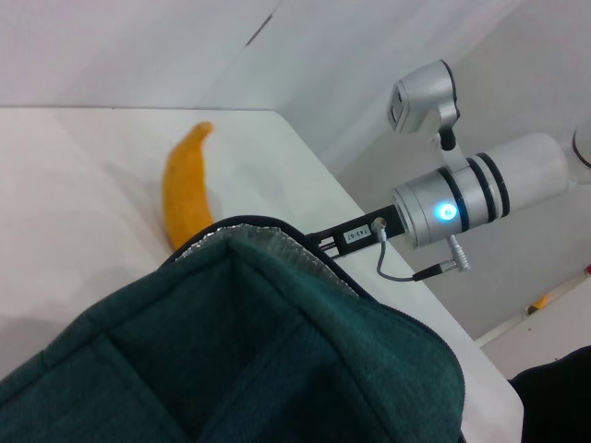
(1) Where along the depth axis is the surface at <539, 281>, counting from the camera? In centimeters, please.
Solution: 162 cm
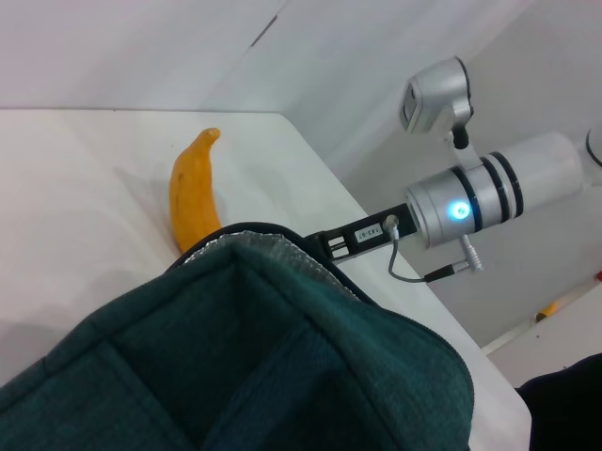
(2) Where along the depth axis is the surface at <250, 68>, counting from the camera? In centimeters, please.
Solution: 68 cm
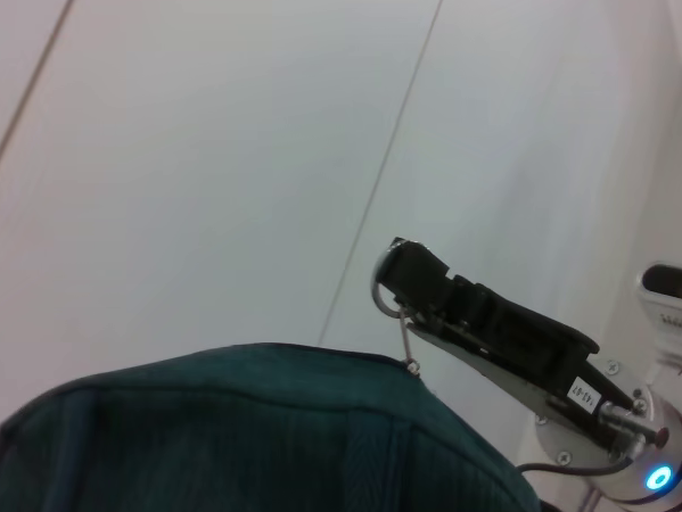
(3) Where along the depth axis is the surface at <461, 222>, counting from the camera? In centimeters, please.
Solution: 91 cm
